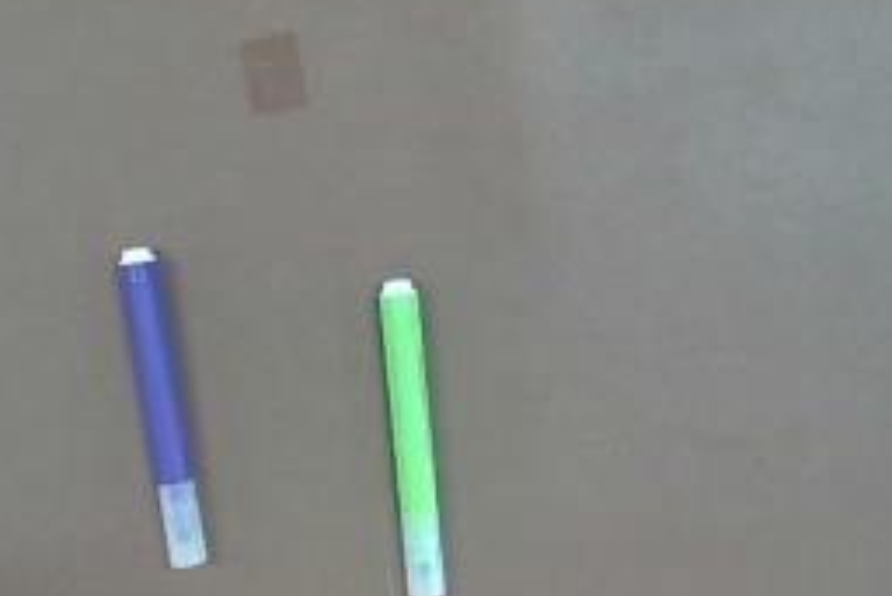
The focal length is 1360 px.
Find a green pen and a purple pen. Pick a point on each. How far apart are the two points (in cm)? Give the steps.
Green pen: at (398, 298), depth ≈ 54.9 cm
Purple pen: at (141, 273), depth ≈ 55.0 cm
Difference in the image plane ≈ 10.5 cm
Depth difference = 55.0 - 54.9 = 0.1 cm
Distance = √(difference in the image plane² + depth difference²) = √(10.5² + 0.1²) = 10.5 cm
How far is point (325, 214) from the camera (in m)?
0.554
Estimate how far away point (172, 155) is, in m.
0.551
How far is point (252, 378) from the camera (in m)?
0.563
